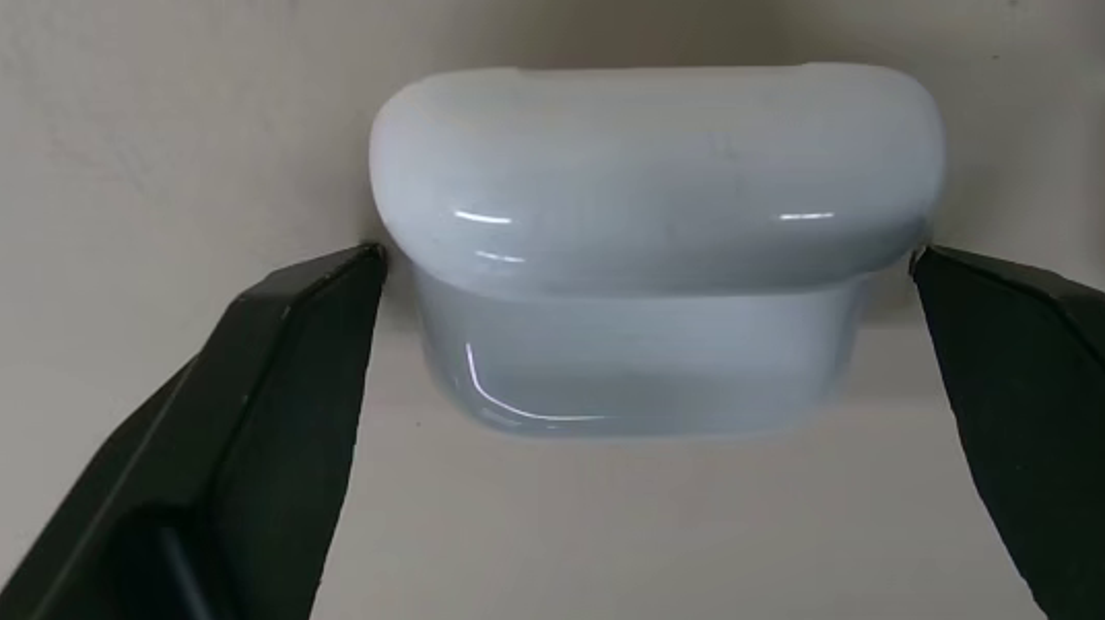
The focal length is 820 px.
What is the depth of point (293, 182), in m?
0.101
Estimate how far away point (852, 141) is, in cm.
7.4
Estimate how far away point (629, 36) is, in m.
0.092
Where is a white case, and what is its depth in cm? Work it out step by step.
Position in the image: (654, 242)
Edges: (406, 254), (917, 247)
Size in pixels = √((917 − 406)² + (254 − 247)²) = 511 px
Actual size ≈ 5.0 cm
Distance = focal length × actual size / size in pixels = 820 × 5.0 / 511 = 8.0 cm
